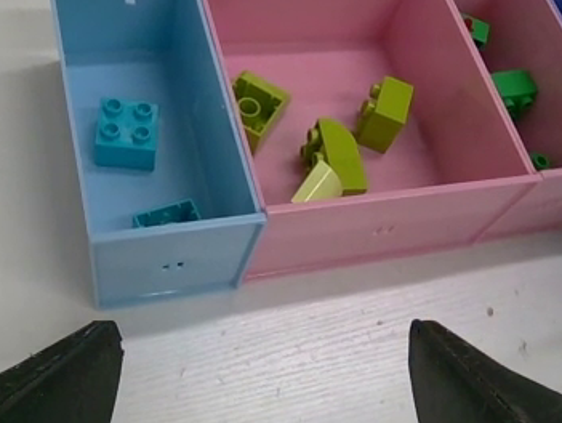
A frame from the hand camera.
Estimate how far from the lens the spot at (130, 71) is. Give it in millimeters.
382 millimeters.
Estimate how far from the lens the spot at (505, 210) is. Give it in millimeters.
346 millimeters.
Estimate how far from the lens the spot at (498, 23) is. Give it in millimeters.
437 millimeters.
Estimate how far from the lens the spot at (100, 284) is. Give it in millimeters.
284 millimeters.
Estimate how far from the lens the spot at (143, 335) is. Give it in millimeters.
305 millimeters.
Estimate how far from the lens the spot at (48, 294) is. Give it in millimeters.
304 millimeters.
